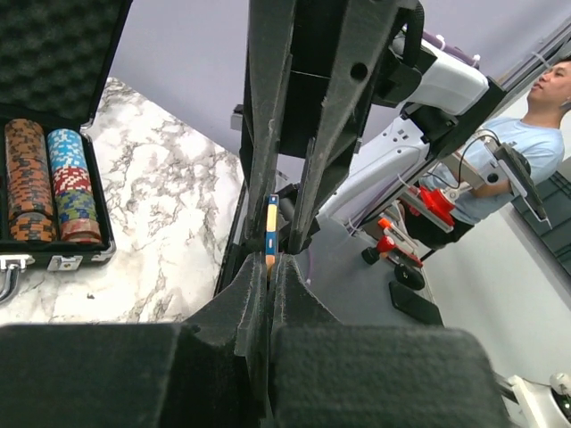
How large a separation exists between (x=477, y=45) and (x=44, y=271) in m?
0.815

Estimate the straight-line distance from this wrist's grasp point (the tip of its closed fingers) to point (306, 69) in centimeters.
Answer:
10.1

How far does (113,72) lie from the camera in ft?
2.263

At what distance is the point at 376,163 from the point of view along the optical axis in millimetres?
499

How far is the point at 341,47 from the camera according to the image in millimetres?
151

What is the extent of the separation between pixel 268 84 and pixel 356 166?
370 mm

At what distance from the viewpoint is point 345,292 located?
2.297ft

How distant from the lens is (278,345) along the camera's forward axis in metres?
0.033

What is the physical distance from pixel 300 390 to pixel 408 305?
2.758ft

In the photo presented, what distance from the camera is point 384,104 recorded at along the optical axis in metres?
0.297

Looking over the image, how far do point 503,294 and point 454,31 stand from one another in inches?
72.21

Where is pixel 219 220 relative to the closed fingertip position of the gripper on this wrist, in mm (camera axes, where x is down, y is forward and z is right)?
(-15, 459, -112)

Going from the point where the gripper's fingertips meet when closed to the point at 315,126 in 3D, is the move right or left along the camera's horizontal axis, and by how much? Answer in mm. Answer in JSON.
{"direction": "right", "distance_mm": 22}

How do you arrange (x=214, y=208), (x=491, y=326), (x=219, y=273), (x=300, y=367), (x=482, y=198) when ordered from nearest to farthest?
(x=300, y=367), (x=219, y=273), (x=214, y=208), (x=482, y=198), (x=491, y=326)

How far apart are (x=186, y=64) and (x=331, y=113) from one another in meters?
0.627

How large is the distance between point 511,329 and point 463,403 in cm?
232.1

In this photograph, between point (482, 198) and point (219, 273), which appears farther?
point (482, 198)

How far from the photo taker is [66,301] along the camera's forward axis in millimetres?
368

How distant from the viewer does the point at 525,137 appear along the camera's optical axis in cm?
136.8

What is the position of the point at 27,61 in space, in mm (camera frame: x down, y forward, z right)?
(-186, 412, -311)

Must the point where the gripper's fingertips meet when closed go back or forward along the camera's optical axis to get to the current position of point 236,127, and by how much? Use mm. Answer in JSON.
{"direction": "forward", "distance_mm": 68}

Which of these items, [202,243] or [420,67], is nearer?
[420,67]

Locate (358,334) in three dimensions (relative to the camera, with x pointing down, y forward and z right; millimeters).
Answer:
(11, 33, 7)

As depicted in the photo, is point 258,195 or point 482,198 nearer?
point 258,195

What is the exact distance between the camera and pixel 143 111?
67.0 cm

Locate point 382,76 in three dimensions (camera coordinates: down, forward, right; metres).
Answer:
(-0.110, 0.270, 0.073)

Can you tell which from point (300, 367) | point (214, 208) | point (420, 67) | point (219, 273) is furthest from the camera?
point (214, 208)
